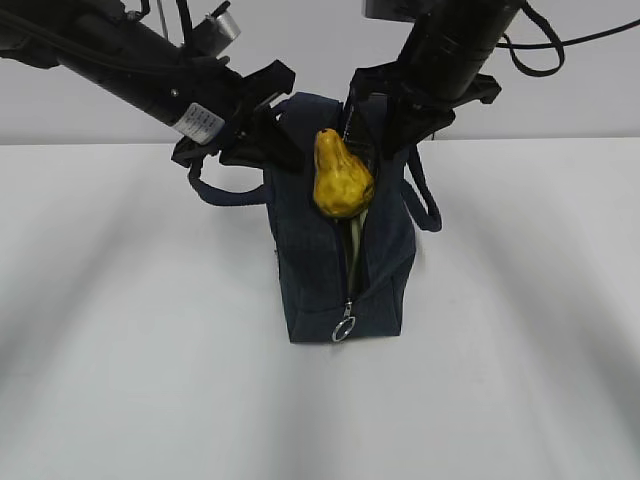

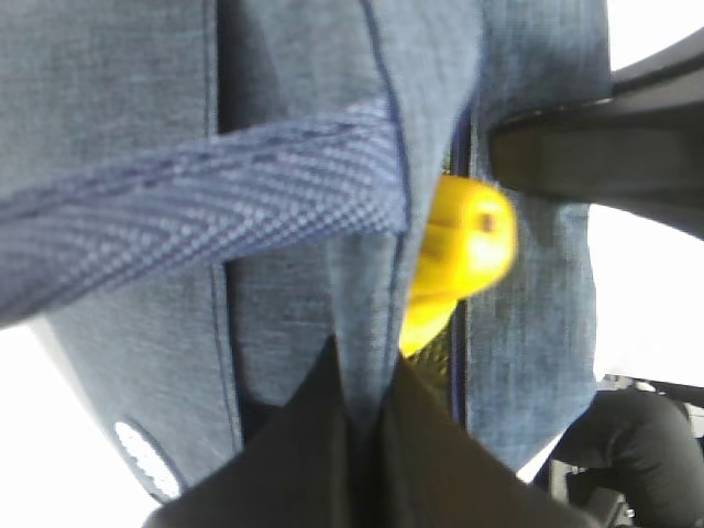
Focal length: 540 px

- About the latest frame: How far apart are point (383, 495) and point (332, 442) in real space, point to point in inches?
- 0.6 inches.
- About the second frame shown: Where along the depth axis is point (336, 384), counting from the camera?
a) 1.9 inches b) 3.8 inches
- b) 3.8 inches
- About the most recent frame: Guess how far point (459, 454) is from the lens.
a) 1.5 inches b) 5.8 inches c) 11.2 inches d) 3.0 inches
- d) 3.0 inches
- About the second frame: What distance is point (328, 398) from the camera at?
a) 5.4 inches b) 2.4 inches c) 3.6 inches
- c) 3.6 inches
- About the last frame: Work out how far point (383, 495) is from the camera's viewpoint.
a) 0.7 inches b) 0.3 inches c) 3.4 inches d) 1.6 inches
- c) 3.4 inches
